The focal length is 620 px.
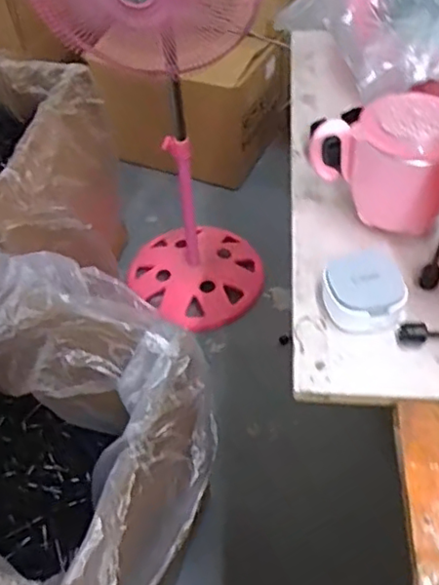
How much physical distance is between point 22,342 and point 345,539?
2.369 ft

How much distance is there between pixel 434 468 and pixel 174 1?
714 mm

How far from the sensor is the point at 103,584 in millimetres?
574

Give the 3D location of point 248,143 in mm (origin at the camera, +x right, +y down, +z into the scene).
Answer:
(72, -371, 1525)

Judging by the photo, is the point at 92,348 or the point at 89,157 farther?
the point at 89,157

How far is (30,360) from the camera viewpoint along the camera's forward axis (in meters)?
0.80

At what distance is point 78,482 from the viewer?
3.159 feet

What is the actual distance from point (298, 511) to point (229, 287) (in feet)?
1.54

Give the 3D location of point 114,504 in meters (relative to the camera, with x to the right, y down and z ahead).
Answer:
(-0.102, 0.206, 0.626)

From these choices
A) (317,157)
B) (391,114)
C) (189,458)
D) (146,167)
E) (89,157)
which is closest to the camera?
(391,114)

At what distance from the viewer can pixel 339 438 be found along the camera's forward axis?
3.809 feet

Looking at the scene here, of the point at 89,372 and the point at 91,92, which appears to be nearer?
the point at 89,372

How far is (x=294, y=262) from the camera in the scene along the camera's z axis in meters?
0.48

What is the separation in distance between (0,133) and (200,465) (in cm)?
80.0

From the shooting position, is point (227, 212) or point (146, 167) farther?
point (227, 212)

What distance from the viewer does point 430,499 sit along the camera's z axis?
0.35 meters

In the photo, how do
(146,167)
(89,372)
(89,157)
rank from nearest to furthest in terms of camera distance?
(89,372) < (89,157) < (146,167)

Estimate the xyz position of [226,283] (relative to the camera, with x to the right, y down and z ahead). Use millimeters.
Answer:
(16, -22, 1364)

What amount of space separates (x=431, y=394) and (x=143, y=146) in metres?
1.06

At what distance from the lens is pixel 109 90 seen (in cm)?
116.1

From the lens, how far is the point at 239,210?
5.249 ft

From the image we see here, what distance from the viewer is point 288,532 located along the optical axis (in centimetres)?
116.8

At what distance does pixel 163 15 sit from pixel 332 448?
79.9 centimetres
